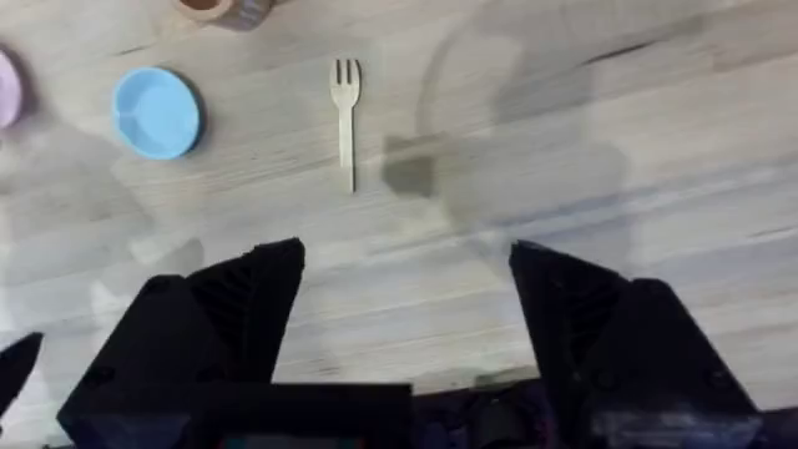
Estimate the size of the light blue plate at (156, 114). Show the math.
True size: about 7.9 cm
Edge pixels: (156, 67), (156, 159)
Size in pixels = 159 - 67 = 92 px
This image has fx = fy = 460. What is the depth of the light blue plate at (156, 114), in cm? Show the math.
Depth = focal length * true size / size in pixels = 460 * 7.9 / 92 = 39.5 cm
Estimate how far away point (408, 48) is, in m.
0.371
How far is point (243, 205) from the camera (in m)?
0.424
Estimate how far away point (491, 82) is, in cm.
37.1
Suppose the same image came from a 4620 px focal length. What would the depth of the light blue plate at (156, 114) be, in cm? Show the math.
Depth = focal length * true size / size in pixels = 4620 * 7.9 / 92 = 396.7 cm
